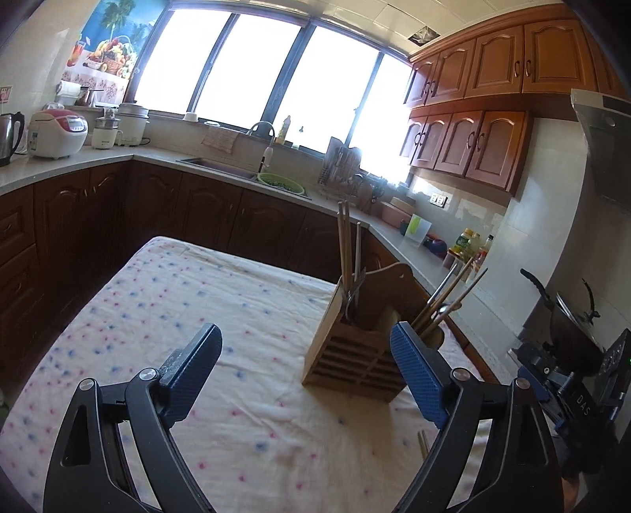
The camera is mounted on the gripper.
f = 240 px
- the white cloth near (x=237, y=414) / the bench near (x=166, y=300) distance (cm): 21.2
- range to the spot at (x=300, y=60) (cm): 149.5
- d_depth(the spot at (x=436, y=305), the white cloth near (x=237, y=414)) (cm): 7.4
- the bench near (x=166, y=300) camera depth (cm): 33.5
- deeper object, the spot at (x=436, y=93) vs the wooden holder near (x=351, y=363): spot at (x=436, y=93)
- measured depth of the spot at (x=265, y=50) (cm): 143.1
